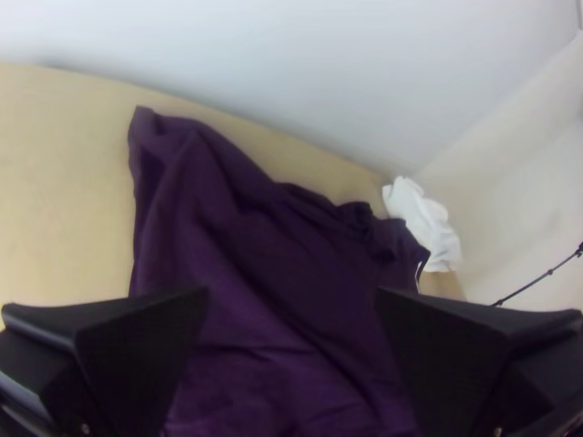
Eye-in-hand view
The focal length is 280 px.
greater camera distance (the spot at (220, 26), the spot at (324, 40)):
The spot at (324, 40).
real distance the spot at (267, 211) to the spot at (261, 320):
147 millimeters.
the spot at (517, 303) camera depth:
1169 millimeters.
